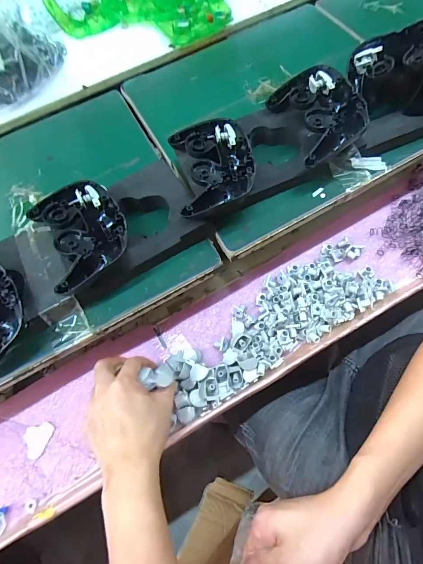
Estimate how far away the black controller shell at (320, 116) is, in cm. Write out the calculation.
Opposite edges: (294, 75), (344, 149)
Real span ≈ 11.8 cm
Span in the image = sqrt((344 - 294)^2 + (149 - 75)^2) = 89 px
Focal length ≈ 320 px
Distance from the camera = focal length * real span / span in the image = 320 * 11.8 / 89 = 42.4 cm
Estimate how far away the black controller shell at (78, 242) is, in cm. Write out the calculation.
Opposite edges: (61, 187), (95, 276)
Real span ≈ 11.5 cm
Span in the image = sqrt((95 - 61)^2 + (276 - 187)^2) = 95 px
Distance from the camera = focal length * real span / span in the image = 320 * 11.5 / 95 = 38.7 cm
